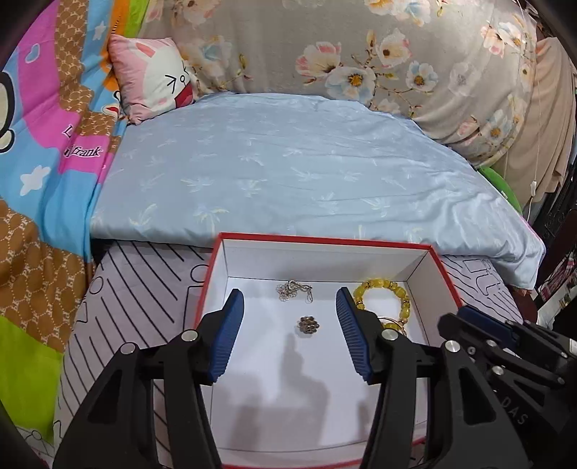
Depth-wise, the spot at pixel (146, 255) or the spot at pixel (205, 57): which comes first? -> spot at pixel (146, 255)
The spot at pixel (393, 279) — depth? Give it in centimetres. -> 24.9
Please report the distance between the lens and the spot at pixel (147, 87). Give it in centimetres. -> 47.4
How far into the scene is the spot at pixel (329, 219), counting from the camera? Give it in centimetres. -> 27.2
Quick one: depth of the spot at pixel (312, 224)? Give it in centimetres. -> 26.0
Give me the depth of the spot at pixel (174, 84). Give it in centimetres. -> 56.6
